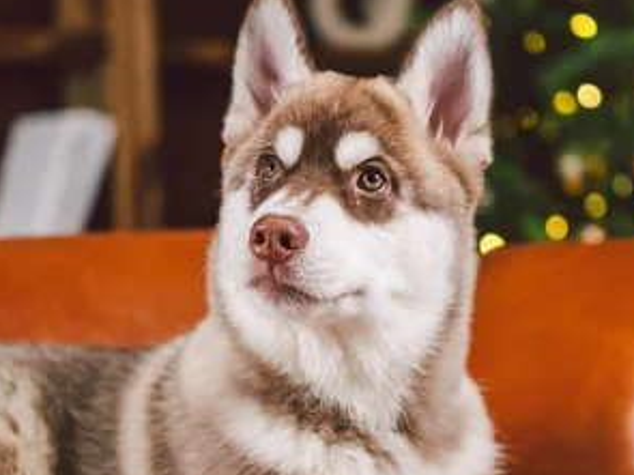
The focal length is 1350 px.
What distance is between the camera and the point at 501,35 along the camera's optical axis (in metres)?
4.09

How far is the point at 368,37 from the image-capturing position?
4.34 m

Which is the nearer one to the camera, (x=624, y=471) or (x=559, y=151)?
(x=624, y=471)

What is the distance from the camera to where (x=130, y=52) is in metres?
3.80

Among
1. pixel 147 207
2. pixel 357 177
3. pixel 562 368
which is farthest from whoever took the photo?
pixel 147 207

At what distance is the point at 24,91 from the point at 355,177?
258 centimetres

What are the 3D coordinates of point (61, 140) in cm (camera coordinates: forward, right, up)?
(363, -69, 26)

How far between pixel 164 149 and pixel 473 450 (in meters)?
2.73

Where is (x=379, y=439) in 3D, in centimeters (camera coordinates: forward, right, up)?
(166, 8, -25)

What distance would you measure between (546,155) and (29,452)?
8.44ft

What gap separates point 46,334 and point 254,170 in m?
0.63

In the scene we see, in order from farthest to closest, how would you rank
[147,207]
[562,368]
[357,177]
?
[147,207], [562,368], [357,177]

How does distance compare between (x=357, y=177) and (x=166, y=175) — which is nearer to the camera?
(x=357, y=177)

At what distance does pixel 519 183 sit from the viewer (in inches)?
154

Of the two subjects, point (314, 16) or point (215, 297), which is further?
point (314, 16)

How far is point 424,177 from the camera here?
1751mm

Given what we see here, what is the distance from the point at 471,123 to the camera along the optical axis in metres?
1.84

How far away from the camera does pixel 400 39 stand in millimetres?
4349

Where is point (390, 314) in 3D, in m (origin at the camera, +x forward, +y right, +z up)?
(1.68, 0.09, -0.10)

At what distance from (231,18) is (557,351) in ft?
8.86

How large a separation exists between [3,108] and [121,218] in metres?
0.59

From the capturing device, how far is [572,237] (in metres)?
3.98

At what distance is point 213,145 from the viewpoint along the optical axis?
14.6ft
